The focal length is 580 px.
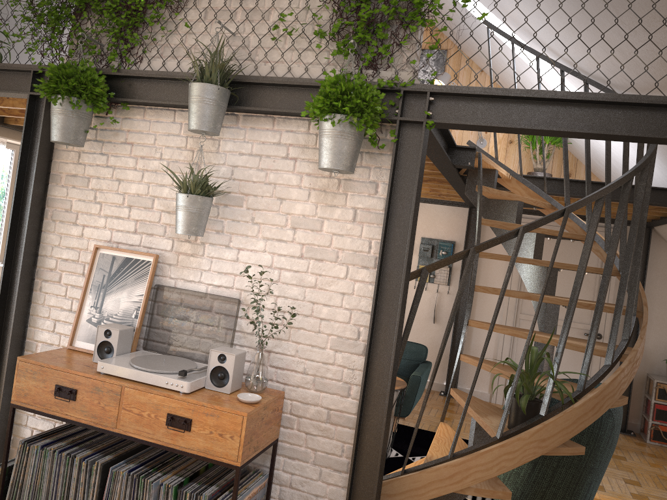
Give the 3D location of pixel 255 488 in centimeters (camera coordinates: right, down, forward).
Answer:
(-37, 124, 271)

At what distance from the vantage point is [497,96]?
260cm

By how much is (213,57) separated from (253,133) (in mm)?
430

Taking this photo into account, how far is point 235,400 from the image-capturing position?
8.64 ft

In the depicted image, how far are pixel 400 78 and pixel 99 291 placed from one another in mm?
1981

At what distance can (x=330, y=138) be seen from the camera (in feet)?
8.63

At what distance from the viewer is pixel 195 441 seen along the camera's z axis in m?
2.53

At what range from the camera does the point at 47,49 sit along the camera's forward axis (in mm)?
3256

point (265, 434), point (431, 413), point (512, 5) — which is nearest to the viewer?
point (265, 434)

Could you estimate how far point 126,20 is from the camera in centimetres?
324

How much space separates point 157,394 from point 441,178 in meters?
3.09

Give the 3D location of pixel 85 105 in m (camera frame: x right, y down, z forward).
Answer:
(-1.35, -0.65, 3.13)

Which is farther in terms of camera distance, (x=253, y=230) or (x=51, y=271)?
(x=51, y=271)

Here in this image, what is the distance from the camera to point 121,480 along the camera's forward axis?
2.66 metres

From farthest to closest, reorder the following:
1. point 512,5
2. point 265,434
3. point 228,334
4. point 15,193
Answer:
point 512,5 > point 15,193 > point 228,334 > point 265,434

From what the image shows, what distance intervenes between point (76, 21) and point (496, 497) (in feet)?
11.4

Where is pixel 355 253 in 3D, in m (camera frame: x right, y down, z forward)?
(0.11, 0.14, 2.84)

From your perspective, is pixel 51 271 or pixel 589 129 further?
pixel 51 271

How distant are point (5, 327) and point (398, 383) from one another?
298 centimetres

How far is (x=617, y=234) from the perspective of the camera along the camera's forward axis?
3039 mm

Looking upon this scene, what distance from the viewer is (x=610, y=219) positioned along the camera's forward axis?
4.07 meters

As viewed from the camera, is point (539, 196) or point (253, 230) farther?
point (539, 196)

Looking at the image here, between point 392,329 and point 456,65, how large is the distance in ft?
18.1
